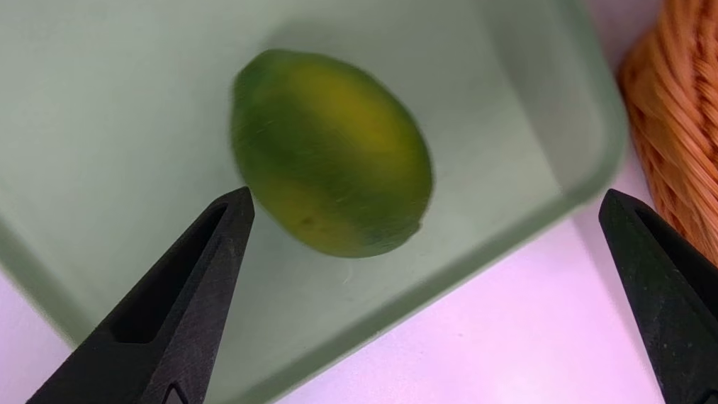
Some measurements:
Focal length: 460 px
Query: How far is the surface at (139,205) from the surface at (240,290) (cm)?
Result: 5.7
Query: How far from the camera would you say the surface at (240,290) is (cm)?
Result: 21.7
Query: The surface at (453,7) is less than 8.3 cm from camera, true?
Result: No.
